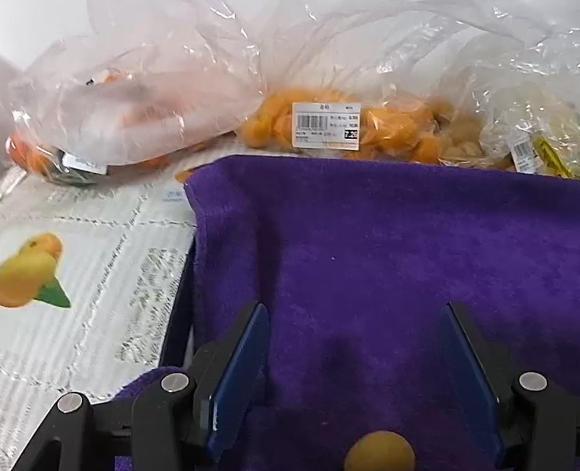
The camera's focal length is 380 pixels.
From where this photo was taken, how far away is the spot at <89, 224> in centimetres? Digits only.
23.7

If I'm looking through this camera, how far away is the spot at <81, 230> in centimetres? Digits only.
23.2

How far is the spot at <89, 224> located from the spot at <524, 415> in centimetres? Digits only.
26.2

